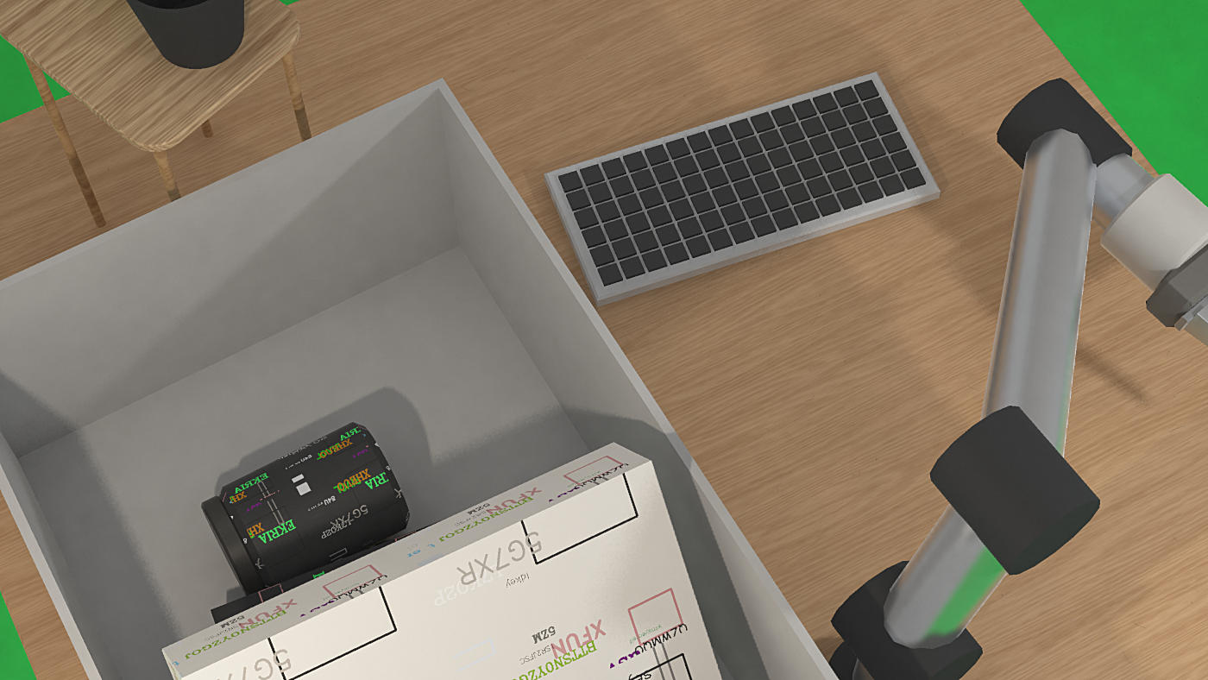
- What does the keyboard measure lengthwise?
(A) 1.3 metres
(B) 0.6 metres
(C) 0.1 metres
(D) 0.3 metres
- D
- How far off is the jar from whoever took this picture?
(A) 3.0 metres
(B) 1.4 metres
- B
